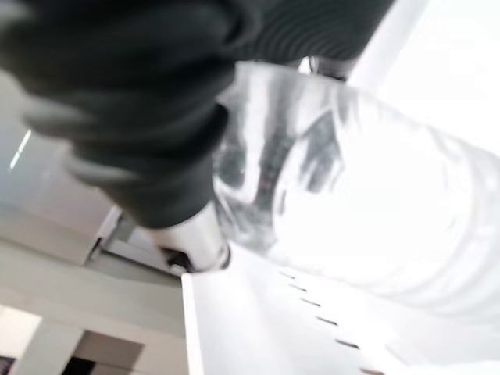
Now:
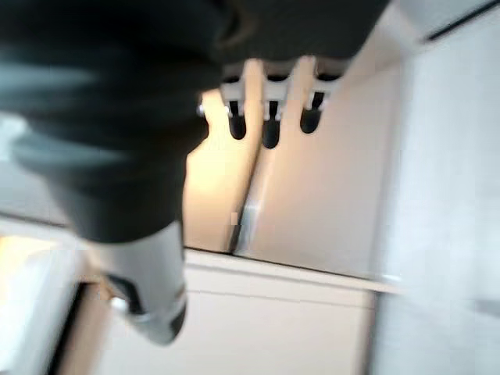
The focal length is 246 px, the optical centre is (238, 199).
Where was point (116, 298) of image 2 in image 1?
on the gripper
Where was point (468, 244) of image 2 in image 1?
out of view
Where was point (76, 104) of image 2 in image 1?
on the gripper
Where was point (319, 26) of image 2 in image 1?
on the gripper
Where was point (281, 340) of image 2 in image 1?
out of view
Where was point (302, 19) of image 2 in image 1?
on the gripper
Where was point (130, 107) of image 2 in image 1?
on the gripper
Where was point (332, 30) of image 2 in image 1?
on the gripper
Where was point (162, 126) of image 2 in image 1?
on the gripper
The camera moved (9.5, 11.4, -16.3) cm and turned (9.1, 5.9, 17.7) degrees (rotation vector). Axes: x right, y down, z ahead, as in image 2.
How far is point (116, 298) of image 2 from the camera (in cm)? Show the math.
Same point in image 1: it moves with the camera, so can't triangulate
Depth by eye: about 8.8 cm
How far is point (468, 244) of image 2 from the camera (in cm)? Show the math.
Same point in image 1: out of view, so can't triangulate
Depth by eye: about 66.9 cm
